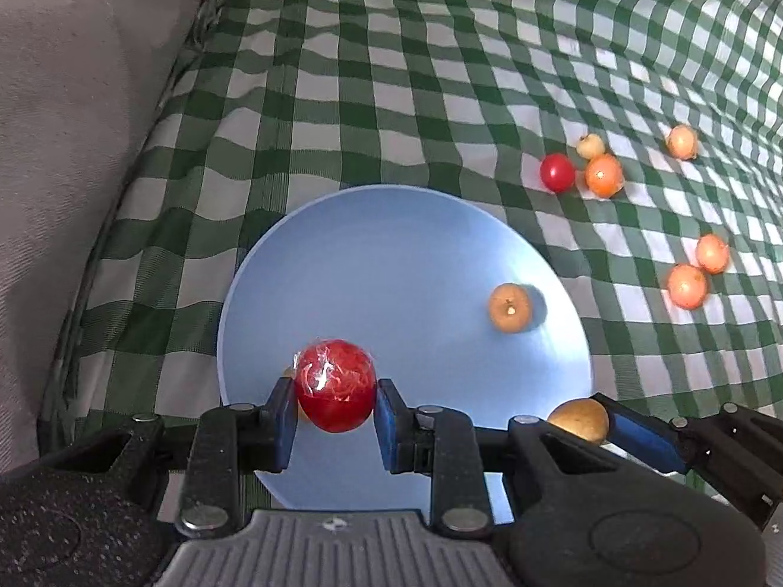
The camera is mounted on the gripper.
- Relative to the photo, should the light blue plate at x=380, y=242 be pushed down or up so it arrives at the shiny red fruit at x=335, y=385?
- down
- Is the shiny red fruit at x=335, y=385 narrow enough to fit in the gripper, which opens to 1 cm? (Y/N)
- N
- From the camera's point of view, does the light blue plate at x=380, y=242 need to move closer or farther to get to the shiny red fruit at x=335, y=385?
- closer
